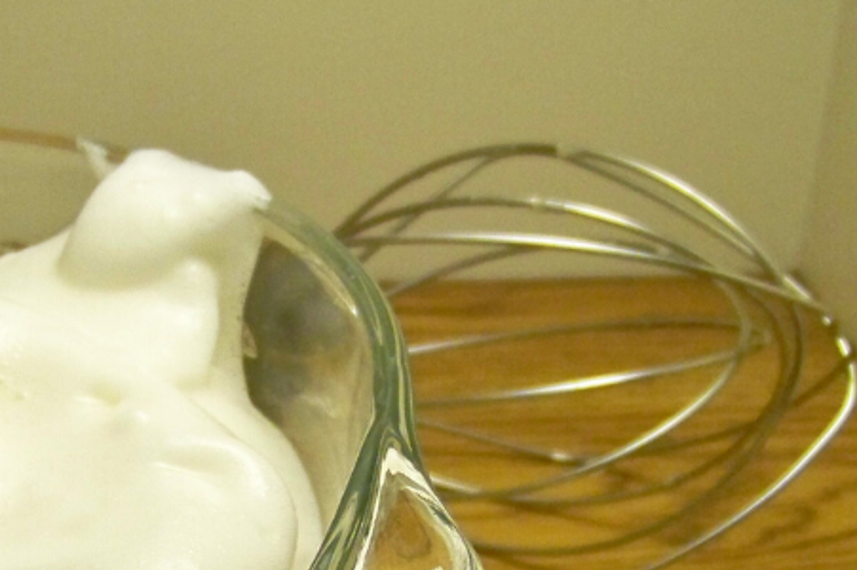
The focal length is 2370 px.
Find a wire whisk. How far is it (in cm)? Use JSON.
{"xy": [607, 379], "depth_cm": 40.0}
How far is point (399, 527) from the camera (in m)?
0.248
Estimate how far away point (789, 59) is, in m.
0.433
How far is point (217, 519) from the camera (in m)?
0.249
